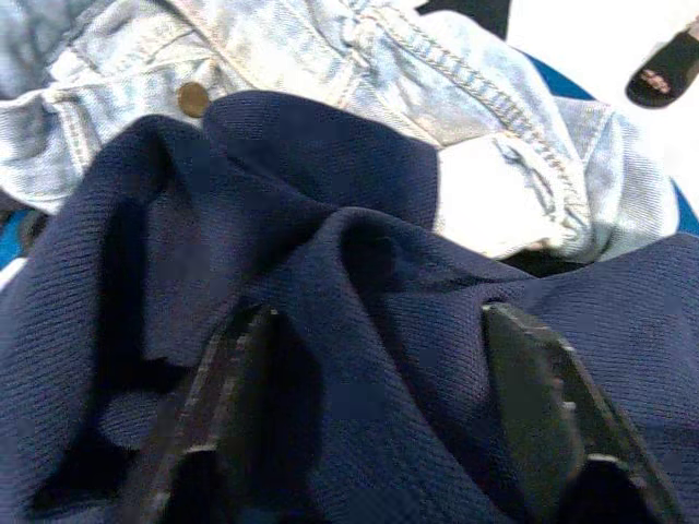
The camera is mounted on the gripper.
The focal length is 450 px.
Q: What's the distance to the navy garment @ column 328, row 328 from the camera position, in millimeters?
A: Close to 94mm.
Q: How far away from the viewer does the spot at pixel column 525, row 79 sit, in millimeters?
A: About 160mm.
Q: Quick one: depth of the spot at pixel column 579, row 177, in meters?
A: Roughly 0.160m.
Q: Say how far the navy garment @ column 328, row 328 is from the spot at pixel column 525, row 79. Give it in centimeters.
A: It comes to 12.4cm.
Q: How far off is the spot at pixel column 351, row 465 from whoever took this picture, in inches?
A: The depth is 3.3in.
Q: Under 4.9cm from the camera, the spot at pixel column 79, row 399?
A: No.
